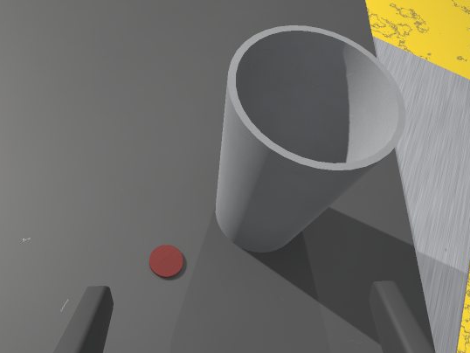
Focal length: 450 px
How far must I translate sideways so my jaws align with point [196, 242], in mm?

23 mm left

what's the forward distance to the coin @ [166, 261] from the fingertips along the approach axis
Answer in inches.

approx. 3.1 in

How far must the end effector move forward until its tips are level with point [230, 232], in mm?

approx. 92 mm

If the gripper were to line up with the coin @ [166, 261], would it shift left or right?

left

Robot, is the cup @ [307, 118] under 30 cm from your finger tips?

yep

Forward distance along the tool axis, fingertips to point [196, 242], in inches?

approx. 3.6 in

